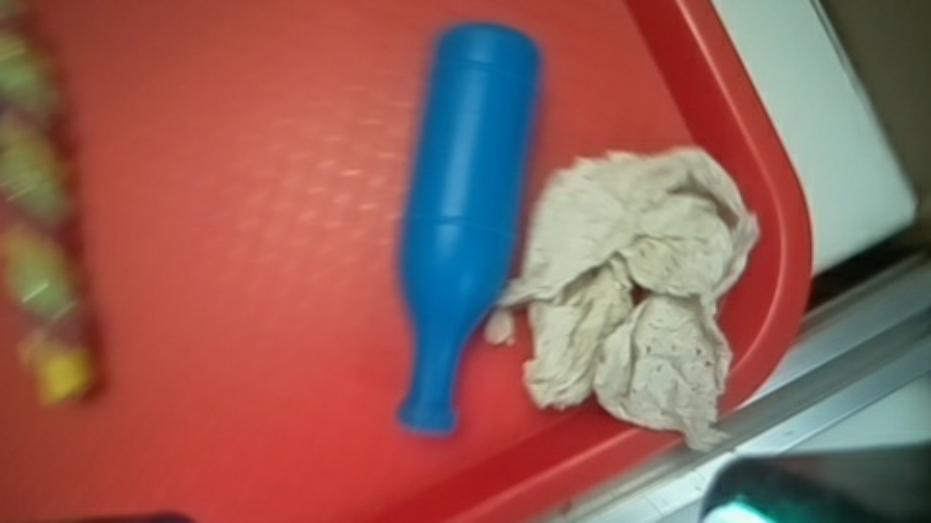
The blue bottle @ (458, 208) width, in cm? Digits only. 3.1
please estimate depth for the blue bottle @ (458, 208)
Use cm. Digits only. 16.4
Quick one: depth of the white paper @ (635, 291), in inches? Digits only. 6.8
